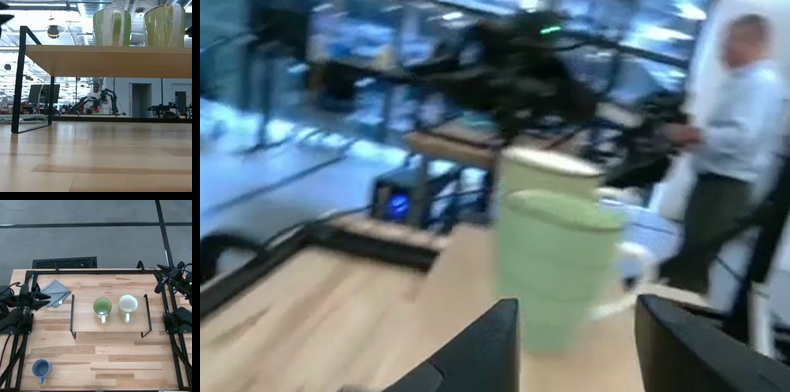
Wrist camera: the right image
tool tip to the green mug seen at (556, 264), distance please
(in cm)
Answer: 22.5 cm
